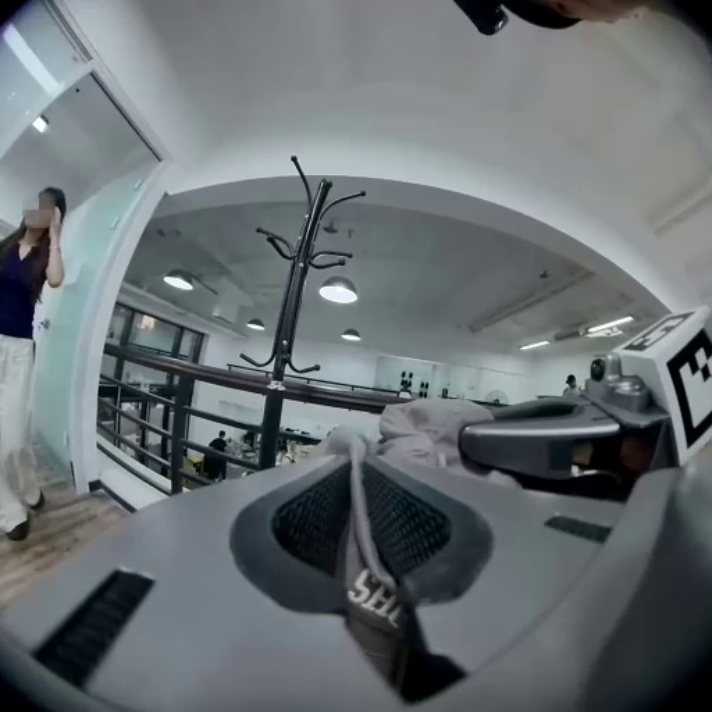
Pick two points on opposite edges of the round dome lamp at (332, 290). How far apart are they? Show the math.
Actual size: about 47.2 cm
Edges: (319, 290), (355, 290)
Size in the image = 355 - 319 = 36 px
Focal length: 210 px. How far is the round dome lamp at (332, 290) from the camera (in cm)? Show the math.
Distance from the camera = focal length * actual size / size in the image = 210 * 47.2 / 36 = 275.3 cm
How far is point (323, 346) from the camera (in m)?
6.12
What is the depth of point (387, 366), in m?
6.28
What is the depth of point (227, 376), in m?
0.89
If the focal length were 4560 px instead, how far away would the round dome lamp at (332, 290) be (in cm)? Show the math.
Distance from the camera = focal length * actual size / size in the image = 4560 * 47.2 / 36 = 5978.7 cm
